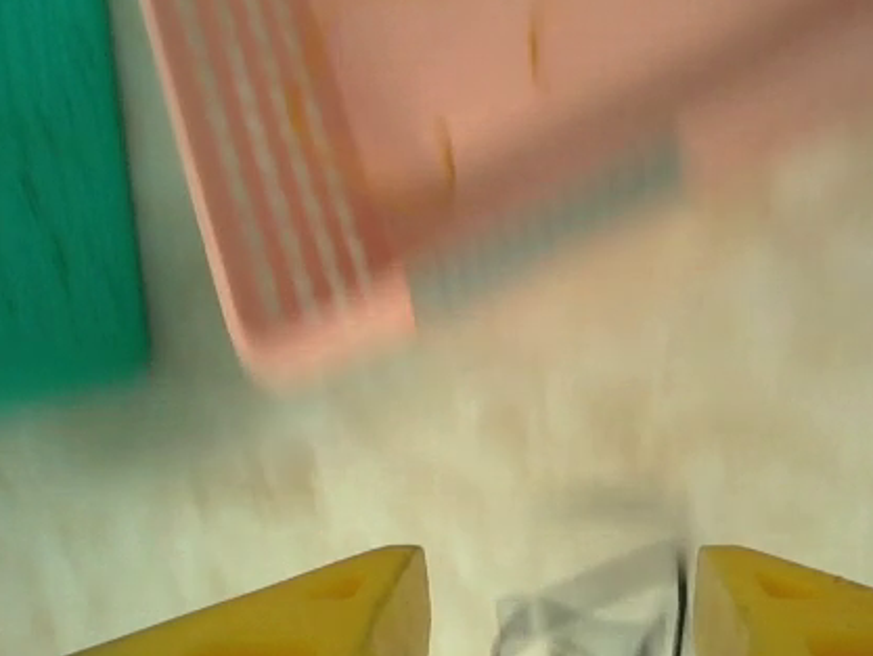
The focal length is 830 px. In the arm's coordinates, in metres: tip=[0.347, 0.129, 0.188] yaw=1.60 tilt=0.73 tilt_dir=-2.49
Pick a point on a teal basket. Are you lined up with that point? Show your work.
Teal basket: at (15, 296)
Where the gripper would land, going straight down: (825, 455)
Error right in the picture ≈ -0.275 m
Error up in the picture ≈ 0.053 m
Picture right, in the arm's axes = (cos(yaw), sin(yaw)) = (cos(1.60), sin(1.60)) = (-0.029, 1.000)
Picture up, in the arm's axes = (-sin(yaw), cos(yaw)) = (-1.000, -0.029)
Move = error right · picture right + error up · picture up = -0.275 · (-0.029, 1.000) + 0.053 · (-1.000, -0.029) = (-0.045, -0.277) m
Goal = tip + move = (0.347, 0.129) + (-0.045, -0.277) = (0.302, -0.148) m
Distance to move = √((-0.045)² + (-0.277)²) = 0.281 m
Lined up (within 0.02 m)? 0.281 ≥ 0.02, so no
